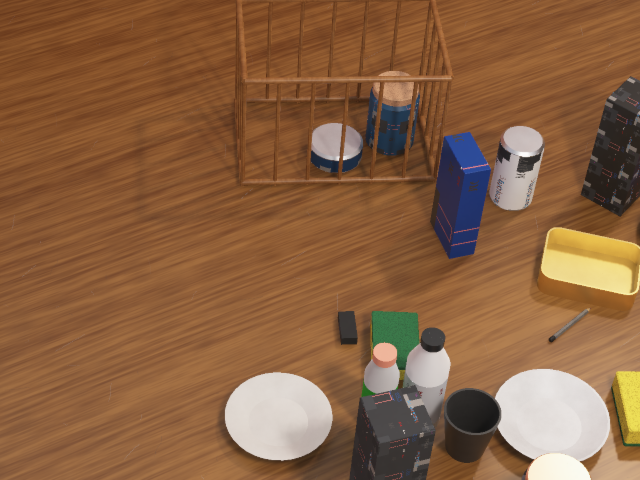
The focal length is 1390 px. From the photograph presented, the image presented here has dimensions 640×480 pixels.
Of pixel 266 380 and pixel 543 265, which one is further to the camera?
pixel 543 265

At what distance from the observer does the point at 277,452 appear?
1785 mm

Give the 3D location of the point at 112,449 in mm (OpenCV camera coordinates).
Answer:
(-266, 269, 1788)

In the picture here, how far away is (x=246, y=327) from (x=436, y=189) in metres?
0.352

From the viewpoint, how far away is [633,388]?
185.8 centimetres

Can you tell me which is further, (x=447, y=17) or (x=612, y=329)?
(x=447, y=17)

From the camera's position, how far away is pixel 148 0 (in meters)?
2.433

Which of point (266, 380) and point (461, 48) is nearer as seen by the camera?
point (266, 380)

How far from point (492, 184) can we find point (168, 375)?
1.934ft

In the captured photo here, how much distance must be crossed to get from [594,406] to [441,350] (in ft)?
0.847

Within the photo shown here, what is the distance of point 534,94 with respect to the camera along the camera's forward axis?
231.8 cm

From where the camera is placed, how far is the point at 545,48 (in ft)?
7.885

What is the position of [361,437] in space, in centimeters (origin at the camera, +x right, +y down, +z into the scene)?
(4.9, 23.4, 165.5)

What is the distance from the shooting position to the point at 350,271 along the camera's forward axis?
2022 millimetres

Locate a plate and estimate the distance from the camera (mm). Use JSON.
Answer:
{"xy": [278, 416], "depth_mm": 1834}

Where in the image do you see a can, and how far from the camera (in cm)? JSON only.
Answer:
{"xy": [516, 168], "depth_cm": 205.7}

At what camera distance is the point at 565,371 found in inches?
75.51

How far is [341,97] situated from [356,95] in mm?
25

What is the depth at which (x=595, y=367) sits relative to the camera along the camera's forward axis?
75.82 inches
